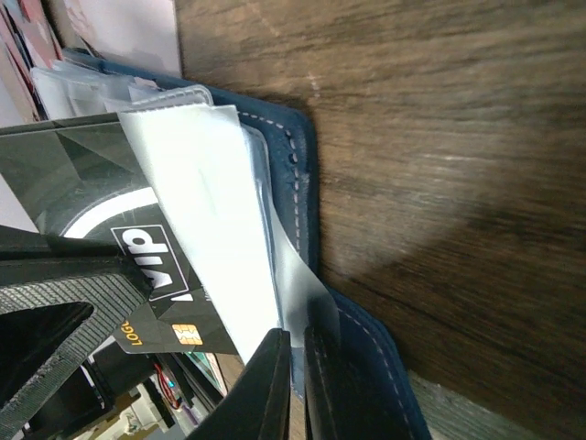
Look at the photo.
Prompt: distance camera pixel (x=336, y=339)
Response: 83 millimeters

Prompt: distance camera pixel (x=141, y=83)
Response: 101 millimeters

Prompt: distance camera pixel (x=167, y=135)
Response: 80 millimeters

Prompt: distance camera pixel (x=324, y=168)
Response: 67 millimeters

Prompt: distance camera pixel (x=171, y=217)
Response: 94 millimeters

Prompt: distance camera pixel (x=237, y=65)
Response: 73 millimeters

